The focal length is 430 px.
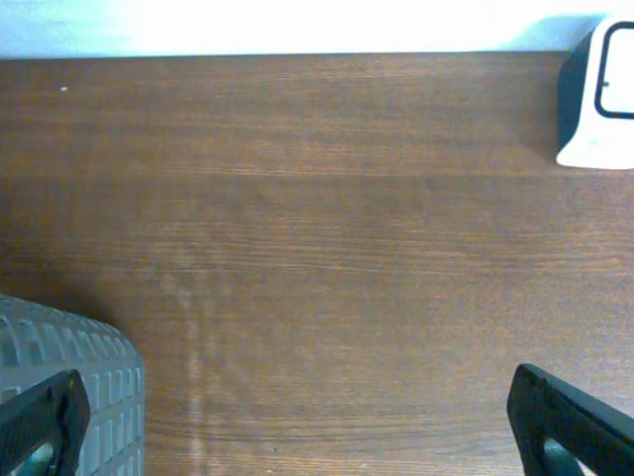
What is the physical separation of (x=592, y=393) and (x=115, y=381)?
1.430 ft

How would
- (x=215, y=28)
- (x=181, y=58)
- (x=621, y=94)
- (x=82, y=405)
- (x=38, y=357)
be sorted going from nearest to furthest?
(x=82, y=405) < (x=38, y=357) < (x=621, y=94) < (x=215, y=28) < (x=181, y=58)

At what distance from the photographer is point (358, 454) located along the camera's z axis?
405 millimetres

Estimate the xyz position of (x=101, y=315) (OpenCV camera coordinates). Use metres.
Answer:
(-0.225, 0.081, 0.437)

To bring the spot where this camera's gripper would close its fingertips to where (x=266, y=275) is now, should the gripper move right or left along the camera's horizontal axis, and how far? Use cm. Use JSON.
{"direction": "left", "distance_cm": 4.9}

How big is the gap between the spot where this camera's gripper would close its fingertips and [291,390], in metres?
0.345

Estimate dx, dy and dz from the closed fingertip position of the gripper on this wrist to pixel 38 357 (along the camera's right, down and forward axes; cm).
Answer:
(-15.5, 3.4, 14.2)

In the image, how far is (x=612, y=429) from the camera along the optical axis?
0.226 feet

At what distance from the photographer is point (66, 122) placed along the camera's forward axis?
0.485 meters

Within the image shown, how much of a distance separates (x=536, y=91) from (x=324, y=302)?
33.5 cm

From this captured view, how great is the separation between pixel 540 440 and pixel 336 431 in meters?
0.359

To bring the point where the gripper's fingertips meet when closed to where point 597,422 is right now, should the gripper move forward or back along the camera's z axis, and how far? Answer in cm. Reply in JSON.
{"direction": "back", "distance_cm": 2.4}

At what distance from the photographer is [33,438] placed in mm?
76

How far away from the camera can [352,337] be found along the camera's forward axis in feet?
1.410

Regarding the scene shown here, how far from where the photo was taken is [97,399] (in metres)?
0.300

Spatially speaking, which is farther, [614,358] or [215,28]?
[215,28]

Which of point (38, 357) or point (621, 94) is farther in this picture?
point (621, 94)

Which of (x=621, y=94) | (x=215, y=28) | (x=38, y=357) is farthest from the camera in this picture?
(x=215, y=28)

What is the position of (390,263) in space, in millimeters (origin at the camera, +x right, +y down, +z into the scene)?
(75, 27, 446)

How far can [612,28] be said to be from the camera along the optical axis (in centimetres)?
40.1

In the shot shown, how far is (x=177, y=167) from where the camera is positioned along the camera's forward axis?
472 mm

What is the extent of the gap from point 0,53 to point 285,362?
50.2 cm

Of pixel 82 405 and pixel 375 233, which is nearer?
pixel 82 405

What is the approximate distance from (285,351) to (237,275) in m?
0.092

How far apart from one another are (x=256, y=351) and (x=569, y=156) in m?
0.379

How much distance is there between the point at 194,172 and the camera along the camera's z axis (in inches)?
18.51

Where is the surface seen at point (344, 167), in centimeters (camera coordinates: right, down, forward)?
(2.9, -7.7, 47.0)
